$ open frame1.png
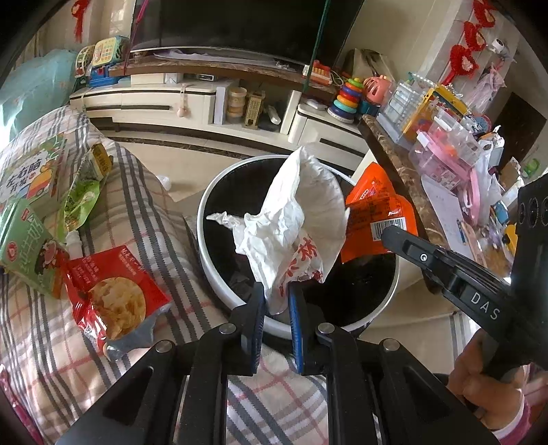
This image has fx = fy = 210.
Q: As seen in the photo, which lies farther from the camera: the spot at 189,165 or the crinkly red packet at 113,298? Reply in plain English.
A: The more distant is the spot at 189,165.
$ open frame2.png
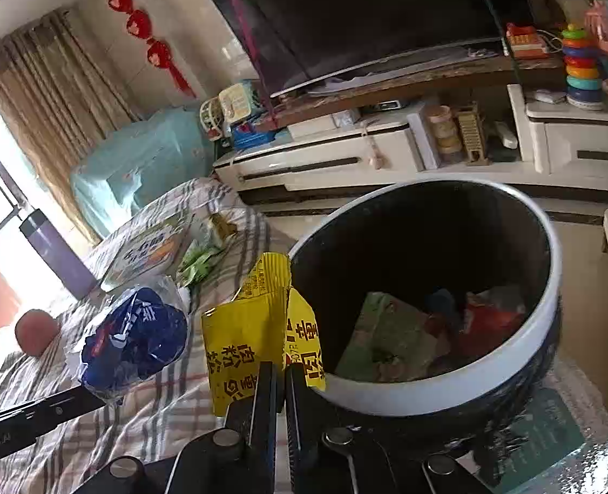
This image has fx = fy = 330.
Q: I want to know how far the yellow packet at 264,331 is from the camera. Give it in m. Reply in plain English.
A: 0.126 metres.
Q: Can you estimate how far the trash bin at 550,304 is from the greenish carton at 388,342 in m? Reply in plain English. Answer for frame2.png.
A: About 0.142 metres apart.
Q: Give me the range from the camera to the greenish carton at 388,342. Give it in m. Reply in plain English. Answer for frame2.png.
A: Estimated at 0.250 metres.
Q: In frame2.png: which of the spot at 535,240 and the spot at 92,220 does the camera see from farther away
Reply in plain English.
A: the spot at 92,220
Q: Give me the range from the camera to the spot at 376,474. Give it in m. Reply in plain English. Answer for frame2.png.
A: Somewhere near 0.059 metres.
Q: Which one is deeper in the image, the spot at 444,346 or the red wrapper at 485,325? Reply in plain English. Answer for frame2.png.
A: The spot at 444,346 lies farther out.
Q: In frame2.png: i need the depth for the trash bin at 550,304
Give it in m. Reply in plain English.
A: The trash bin at 550,304 sits about 0.129 metres away.
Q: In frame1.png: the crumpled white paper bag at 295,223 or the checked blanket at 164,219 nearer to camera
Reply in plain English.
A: The crumpled white paper bag, it seems.
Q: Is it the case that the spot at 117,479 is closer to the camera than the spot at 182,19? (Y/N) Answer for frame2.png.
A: Y
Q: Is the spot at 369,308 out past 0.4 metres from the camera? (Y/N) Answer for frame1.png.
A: N
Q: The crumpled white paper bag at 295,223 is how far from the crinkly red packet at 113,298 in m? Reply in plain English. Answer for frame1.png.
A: They're about 0.118 metres apart.
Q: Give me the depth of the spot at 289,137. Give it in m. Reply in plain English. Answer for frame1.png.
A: I'd say 0.997 metres.
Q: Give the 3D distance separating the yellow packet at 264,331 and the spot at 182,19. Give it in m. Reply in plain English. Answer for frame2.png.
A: Roughly 2.130 metres in a straight line.
